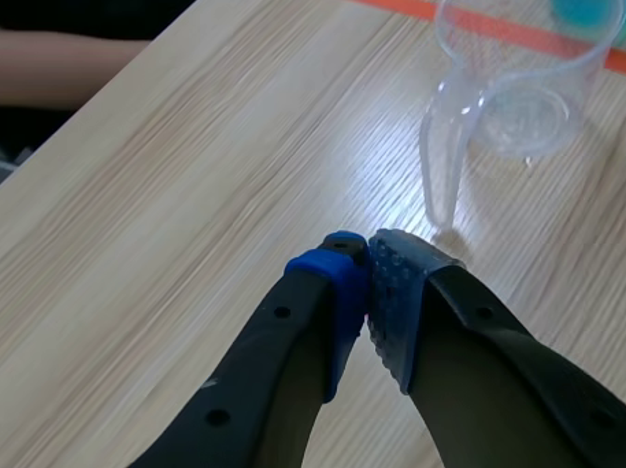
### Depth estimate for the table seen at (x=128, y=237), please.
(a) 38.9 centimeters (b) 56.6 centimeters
(a)

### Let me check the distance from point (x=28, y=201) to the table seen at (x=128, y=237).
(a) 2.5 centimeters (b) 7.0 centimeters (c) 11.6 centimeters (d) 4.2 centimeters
(c)

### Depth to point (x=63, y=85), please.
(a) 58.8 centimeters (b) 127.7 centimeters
(a)

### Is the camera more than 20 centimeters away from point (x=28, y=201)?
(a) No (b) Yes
(b)

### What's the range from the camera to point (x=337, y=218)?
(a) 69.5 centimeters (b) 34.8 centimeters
(b)

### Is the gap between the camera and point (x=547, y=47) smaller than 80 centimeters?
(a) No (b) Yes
(b)

